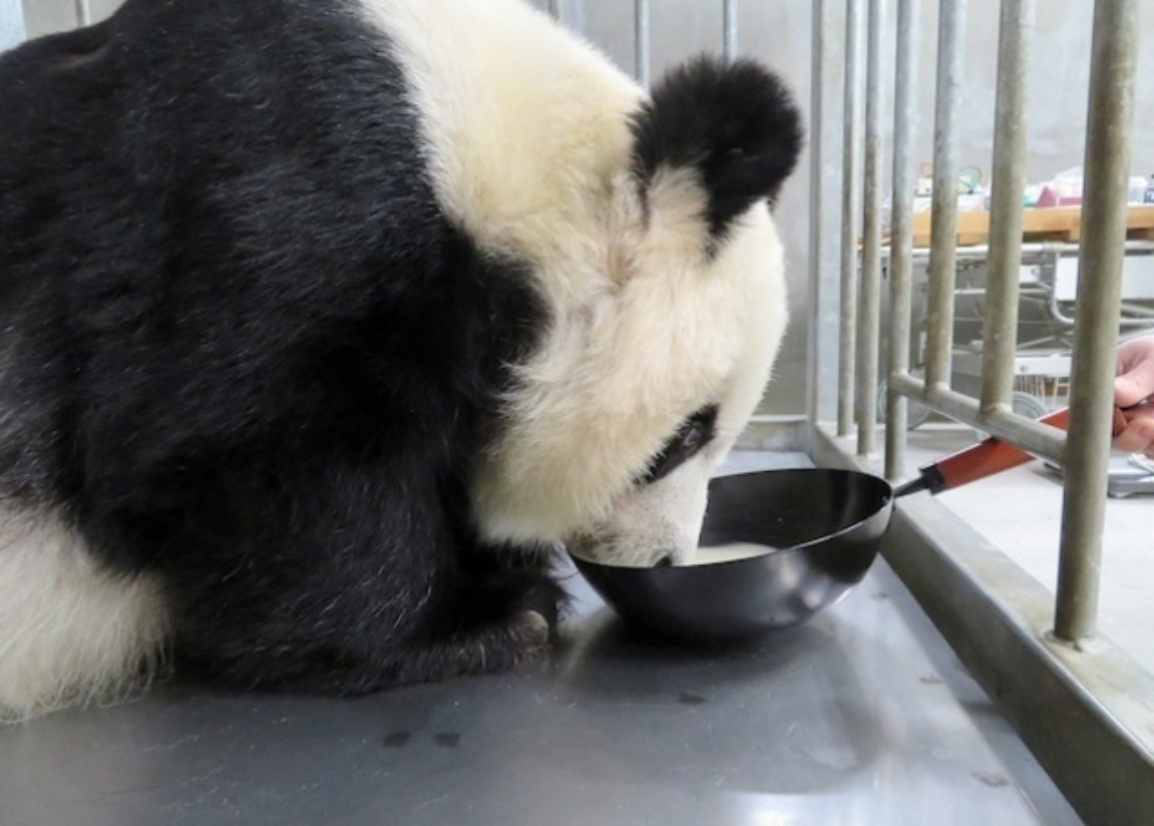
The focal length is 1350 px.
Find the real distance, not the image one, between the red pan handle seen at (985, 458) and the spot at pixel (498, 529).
About 13.5 in.

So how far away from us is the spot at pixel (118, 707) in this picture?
About 33.3 in.

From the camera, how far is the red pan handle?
About 37.0 in.

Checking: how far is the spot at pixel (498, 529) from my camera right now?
About 36.8 in.

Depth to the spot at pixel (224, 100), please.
About 31.4 in.

